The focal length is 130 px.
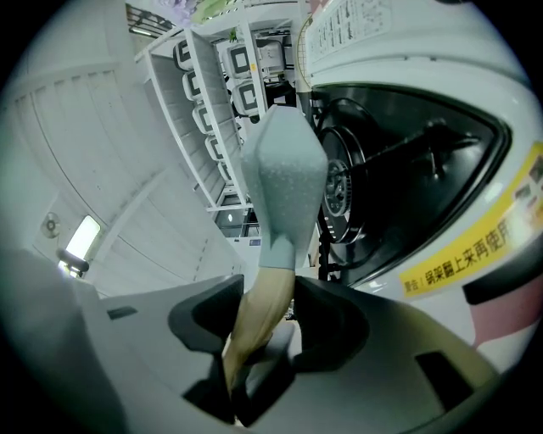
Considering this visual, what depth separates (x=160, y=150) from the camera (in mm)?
1599

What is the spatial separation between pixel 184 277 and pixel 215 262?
1.134 metres

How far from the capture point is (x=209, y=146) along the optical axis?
3.803 feet

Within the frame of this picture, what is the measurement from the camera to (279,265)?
8.0cm

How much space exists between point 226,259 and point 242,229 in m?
1.786

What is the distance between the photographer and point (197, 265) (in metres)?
2.487

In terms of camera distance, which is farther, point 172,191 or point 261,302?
point 172,191

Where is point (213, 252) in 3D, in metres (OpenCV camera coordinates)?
(-1.514, 0.947, 3.155)

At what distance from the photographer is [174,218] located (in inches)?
78.27

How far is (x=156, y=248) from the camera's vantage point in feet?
5.109

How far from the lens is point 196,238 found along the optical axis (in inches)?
100.85

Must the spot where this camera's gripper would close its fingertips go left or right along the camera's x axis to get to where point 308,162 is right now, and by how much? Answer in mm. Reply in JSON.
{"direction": "right", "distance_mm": 24}

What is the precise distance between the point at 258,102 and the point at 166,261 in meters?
2.481

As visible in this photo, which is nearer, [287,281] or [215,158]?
[287,281]

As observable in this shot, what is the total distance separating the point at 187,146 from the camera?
3.577ft

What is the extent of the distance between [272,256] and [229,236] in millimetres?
5572

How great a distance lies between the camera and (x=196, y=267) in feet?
8.064

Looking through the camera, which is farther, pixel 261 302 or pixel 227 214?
pixel 227 214

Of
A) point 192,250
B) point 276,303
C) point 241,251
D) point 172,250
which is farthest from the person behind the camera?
point 241,251

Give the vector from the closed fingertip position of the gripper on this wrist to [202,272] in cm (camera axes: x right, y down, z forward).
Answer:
(-156.1, 123.7, 249.5)

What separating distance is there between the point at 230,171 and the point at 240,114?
58.8 centimetres

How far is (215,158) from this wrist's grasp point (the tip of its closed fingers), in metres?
1.479

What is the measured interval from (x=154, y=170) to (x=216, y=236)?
223.0 centimetres

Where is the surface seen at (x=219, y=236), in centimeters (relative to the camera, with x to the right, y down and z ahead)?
(-146.0, 56.0, 347.2)

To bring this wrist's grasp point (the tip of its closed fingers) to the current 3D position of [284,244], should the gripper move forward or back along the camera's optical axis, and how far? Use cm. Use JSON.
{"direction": "back", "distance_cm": 2.0}

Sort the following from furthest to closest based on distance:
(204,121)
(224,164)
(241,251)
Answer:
(241,251) > (224,164) > (204,121)

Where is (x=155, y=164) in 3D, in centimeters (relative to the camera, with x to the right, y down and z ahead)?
(-183.6, -83.7, 155.3)
